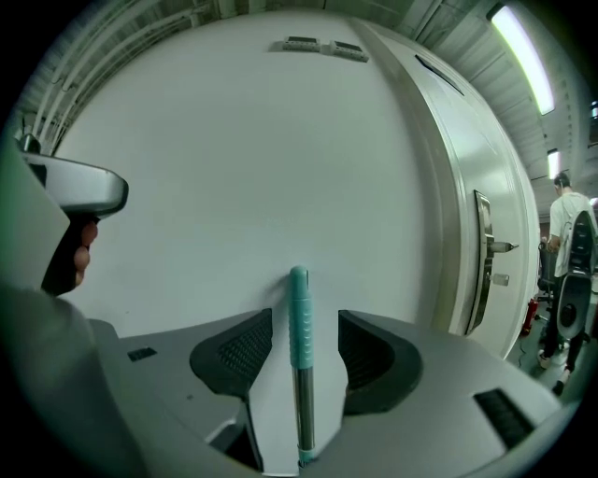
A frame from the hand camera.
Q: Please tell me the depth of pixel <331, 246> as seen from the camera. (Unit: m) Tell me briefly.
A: Maybe 0.156 m.
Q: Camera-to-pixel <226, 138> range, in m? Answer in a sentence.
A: It's roughly 0.149 m from the lens.
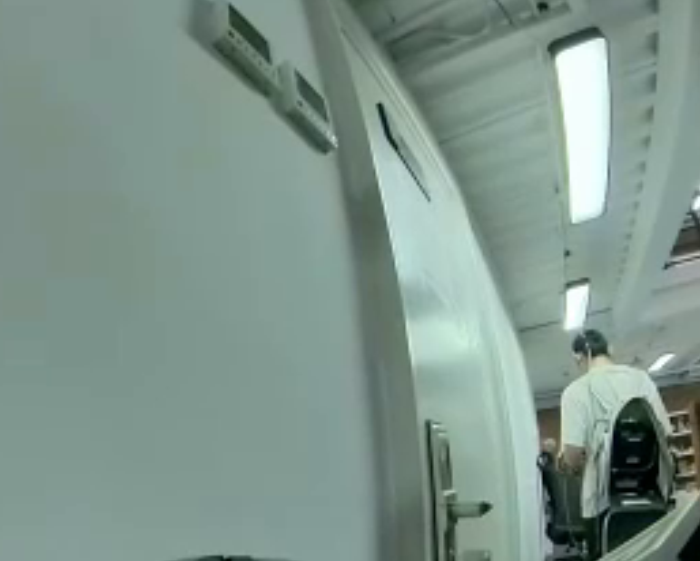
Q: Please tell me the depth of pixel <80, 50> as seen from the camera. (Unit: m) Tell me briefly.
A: Maybe 0.205 m.
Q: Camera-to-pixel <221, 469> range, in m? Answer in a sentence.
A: It's roughly 0.203 m from the lens.
